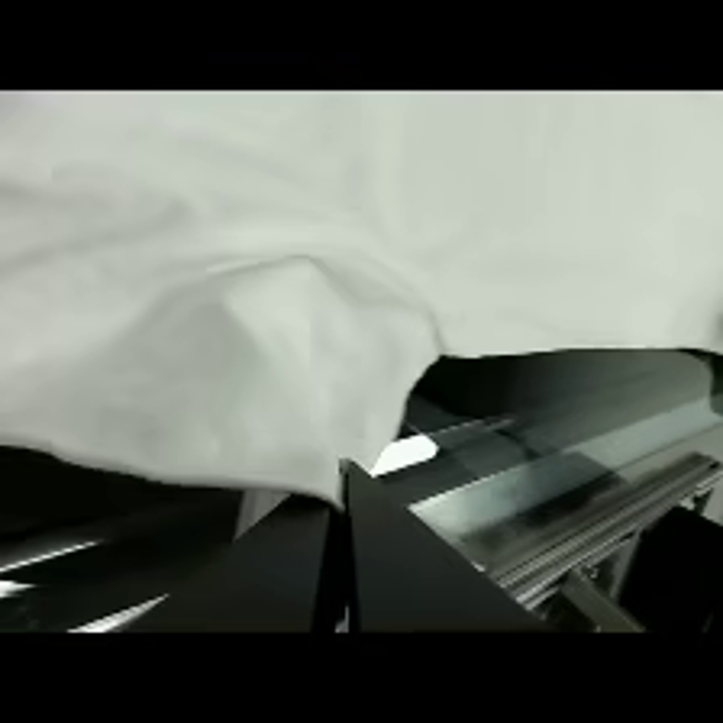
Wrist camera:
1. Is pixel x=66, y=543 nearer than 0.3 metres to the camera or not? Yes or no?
Yes
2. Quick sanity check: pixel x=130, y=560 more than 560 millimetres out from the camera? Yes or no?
No
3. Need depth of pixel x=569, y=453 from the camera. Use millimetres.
503 millimetres
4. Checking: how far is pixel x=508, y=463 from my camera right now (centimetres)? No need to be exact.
44 centimetres
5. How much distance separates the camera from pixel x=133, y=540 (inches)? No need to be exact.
10 inches
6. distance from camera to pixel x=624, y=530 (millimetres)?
622 millimetres
